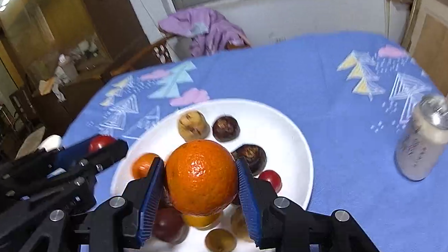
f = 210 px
To fit around the dark brown fruit at (226, 130), the fingers should spread 0.038 metres.
The camera sees the blue cloth at (351, 112) at a depth of 0.259 metres.
In the real scene, the blue cloth at (351, 112) and the dark brown fruit at (226, 130) are separated by 0.197 metres, point to point.
Of the small red tomato at (275, 176) and the dark brown fruit at (226, 130), the one farther from the camera is the dark brown fruit.
